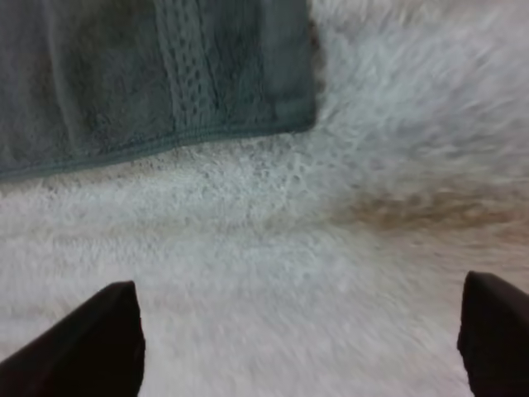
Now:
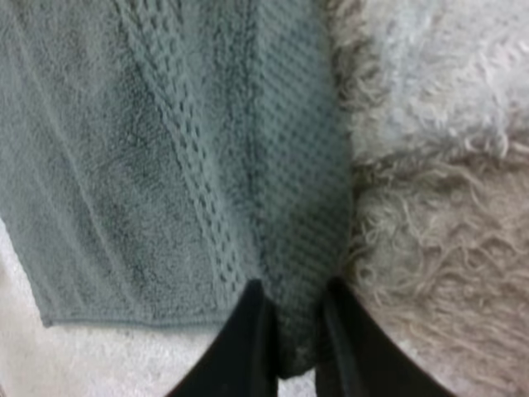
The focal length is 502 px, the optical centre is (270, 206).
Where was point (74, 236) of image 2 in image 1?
[33, 104]
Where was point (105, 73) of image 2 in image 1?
out of view
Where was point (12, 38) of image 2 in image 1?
out of view
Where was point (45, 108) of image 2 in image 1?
out of view
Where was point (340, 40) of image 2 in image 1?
out of view
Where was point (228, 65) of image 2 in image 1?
out of view
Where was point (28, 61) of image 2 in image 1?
out of view
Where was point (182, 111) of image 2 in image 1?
out of view
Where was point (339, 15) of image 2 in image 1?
out of view
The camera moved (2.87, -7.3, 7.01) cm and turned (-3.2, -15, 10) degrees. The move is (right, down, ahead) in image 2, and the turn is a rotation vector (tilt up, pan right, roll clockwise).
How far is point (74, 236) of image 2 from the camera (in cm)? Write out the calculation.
In image 1: (33, 104)
Lens distortion: small
Without the rotation = (33, 104) rotated by (3.2, 15, -10) degrees = (162, 113)
Parallax in y = 113 - 236 = -123 px
Pixels from centre = 113 - 206 = -93 px
Depth = (focal length · move down - pixels from centre · move ahead) / parallax = (502 · (-7.3) - (-93) · 7.01) / (-123) = (-3664.6 - (-651.93)) / (-123) = -3012.67 / (-123) = 24.5 cm
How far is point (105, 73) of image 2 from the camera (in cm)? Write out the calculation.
In image 1: out of view, so can't triangulate
Depth ≈ 17.0 cm
